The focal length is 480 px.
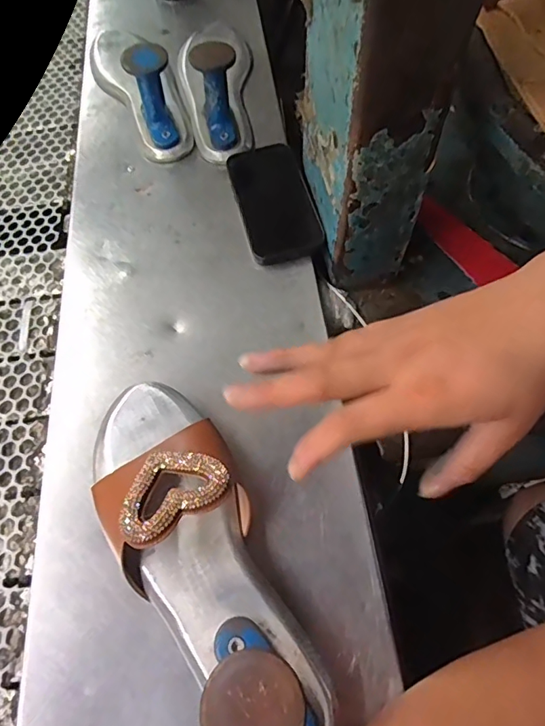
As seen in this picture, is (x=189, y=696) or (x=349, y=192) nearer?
(x=189, y=696)

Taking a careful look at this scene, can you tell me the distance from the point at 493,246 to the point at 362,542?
0.331 m

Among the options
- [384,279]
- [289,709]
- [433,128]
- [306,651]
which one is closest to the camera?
[289,709]

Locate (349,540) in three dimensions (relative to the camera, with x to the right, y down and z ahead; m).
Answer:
(0.055, 0.127, 0.343)

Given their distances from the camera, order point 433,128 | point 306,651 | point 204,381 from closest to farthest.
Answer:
point 306,651
point 433,128
point 204,381

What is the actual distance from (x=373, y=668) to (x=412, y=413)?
184 millimetres

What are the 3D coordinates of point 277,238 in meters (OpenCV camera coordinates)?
(0.006, -0.152, 0.582)

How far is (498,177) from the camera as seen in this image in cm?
40.7

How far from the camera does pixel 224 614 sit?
0.295m

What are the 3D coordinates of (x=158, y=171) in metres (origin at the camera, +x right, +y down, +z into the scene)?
(-0.123, -0.209, 0.520)

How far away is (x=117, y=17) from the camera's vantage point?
0.663 metres

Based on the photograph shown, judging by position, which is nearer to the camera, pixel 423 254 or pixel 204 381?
pixel 204 381

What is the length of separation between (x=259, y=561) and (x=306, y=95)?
1.274 feet

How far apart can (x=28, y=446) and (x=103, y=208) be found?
250mm

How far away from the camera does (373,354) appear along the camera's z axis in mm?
257

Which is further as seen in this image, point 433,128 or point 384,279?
point 384,279

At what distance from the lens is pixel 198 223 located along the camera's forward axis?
0.485 meters

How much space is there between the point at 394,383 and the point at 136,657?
0.244 metres

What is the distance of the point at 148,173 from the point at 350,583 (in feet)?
1.464

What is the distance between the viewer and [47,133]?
0.587 metres

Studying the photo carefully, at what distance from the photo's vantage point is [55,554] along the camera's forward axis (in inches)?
13.48

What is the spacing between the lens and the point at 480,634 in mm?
830

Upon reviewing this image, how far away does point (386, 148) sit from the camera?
1.084 feet
